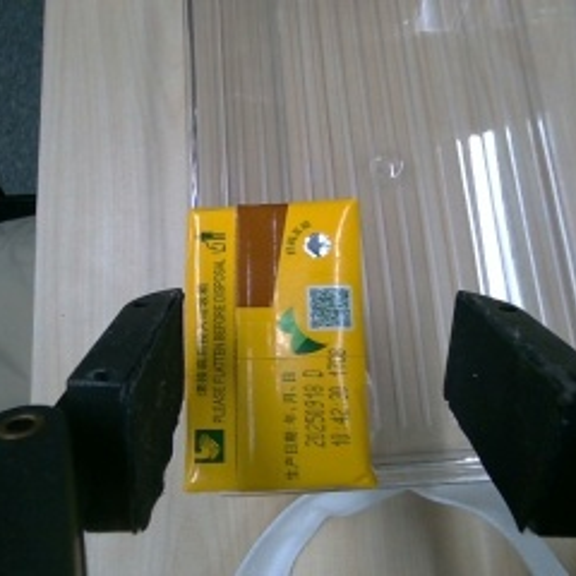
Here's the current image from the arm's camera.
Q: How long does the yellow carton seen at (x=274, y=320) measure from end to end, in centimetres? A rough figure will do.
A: About 6 cm.
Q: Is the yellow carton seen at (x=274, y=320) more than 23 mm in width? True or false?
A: true
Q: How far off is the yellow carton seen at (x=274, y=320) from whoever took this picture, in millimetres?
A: Close to 113 mm.
